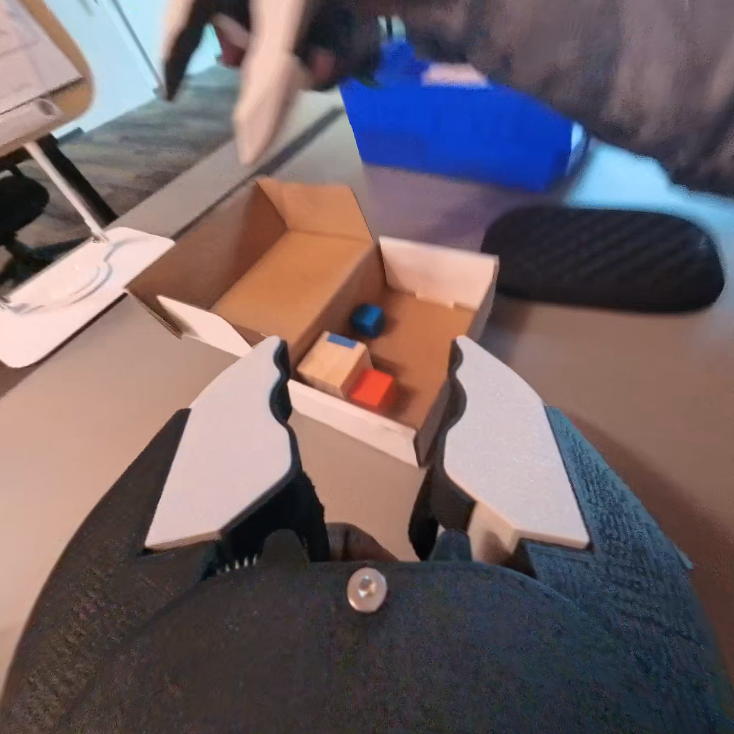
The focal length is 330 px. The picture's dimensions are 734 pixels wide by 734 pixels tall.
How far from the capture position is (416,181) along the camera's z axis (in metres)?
0.43

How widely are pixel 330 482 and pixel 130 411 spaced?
20.1 cm

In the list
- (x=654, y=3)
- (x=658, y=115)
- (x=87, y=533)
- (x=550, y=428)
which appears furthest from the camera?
(x=658, y=115)

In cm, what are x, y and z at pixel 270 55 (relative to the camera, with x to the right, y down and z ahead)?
(-4.6, -15.0, 15.7)

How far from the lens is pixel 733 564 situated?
0.17m

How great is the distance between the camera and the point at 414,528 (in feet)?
0.67

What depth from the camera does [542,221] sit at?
12.31 inches

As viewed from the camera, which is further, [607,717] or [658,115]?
[658,115]

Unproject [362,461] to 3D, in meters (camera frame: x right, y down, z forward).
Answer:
(-0.003, 0.067, 0.234)

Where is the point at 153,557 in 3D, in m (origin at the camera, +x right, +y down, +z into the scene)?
(-0.037, 0.033, 0.058)

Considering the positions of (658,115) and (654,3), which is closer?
(654,3)

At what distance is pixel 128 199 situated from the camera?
234.5 cm

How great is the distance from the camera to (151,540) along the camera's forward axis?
6.0 cm

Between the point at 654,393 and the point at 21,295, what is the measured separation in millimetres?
688

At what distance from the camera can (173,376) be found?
0.31m

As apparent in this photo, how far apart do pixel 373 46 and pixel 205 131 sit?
3.54 metres

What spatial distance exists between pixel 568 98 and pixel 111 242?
56.6 cm

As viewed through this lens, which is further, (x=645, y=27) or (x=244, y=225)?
(x=244, y=225)

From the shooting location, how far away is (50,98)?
0.33 m

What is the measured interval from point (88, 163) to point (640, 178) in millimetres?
4107

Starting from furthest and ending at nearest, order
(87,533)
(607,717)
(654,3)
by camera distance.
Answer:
(654,3)
(87,533)
(607,717)

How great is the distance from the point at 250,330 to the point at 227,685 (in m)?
0.23

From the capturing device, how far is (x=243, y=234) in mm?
296
